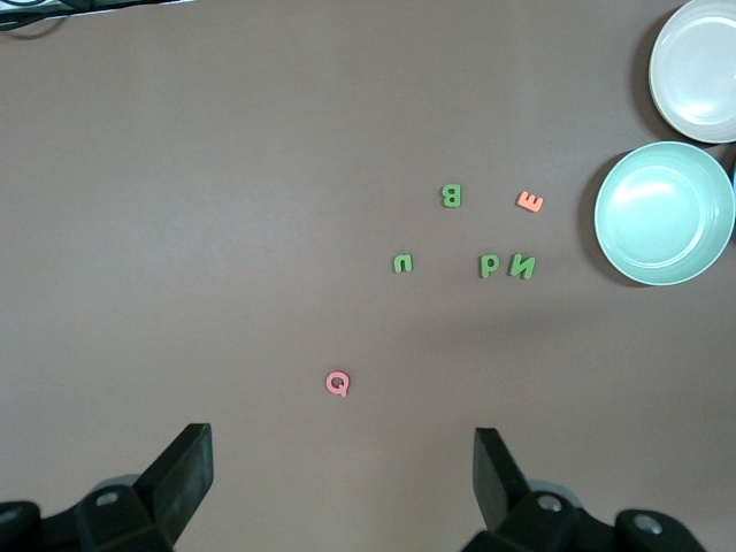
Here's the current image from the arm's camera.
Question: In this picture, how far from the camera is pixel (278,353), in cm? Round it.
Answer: 65

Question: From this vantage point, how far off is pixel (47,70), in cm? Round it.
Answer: 61

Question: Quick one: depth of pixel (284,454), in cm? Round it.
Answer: 66

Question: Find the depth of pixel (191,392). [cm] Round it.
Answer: 65

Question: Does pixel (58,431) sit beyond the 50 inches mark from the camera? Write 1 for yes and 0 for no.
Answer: 0

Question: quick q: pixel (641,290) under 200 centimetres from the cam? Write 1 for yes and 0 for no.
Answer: 1

